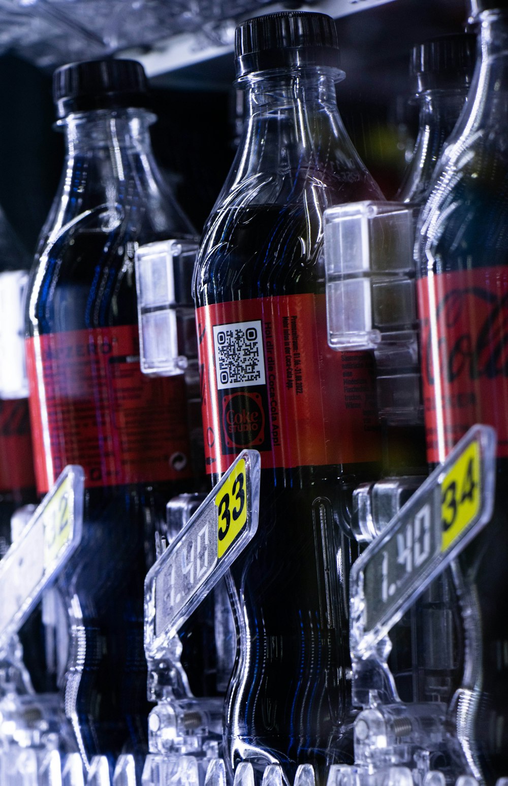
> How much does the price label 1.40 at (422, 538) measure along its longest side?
About 6.5 centimeters
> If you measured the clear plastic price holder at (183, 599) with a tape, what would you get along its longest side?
About 9.9 centimeters
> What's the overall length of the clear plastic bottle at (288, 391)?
About 21.9 centimeters
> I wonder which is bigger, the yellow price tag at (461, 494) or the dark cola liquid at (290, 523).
The dark cola liquid
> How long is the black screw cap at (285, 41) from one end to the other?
About 3.0 centimeters
